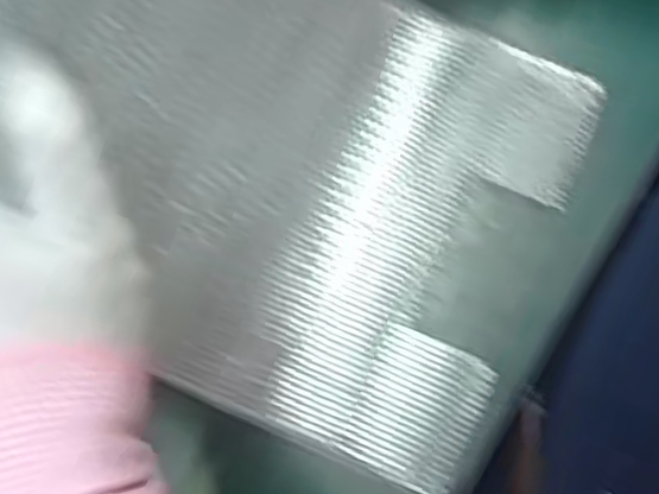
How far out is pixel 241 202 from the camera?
394 mm

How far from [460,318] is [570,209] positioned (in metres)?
0.070

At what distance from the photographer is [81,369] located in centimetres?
22.0

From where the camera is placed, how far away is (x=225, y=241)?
39.0 cm

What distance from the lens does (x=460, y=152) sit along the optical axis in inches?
15.48

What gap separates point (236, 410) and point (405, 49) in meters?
0.179

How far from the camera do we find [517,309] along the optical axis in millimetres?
378

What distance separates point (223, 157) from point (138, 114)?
4.3cm

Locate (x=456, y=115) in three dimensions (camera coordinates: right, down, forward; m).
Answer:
(0.059, -0.060, 0.394)

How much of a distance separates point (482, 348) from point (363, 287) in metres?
0.059

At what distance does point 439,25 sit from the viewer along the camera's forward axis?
396mm

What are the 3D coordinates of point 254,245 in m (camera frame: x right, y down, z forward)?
(-0.032, -0.001, 0.389)

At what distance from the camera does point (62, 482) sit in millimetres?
218

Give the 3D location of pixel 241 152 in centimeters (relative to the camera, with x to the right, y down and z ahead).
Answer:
(-3.9, -4.3, 40.0)

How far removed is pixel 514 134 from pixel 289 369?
0.147 m

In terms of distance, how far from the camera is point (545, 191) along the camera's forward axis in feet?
1.263

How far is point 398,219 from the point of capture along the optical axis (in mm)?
391

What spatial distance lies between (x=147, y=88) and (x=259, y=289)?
0.350 feet
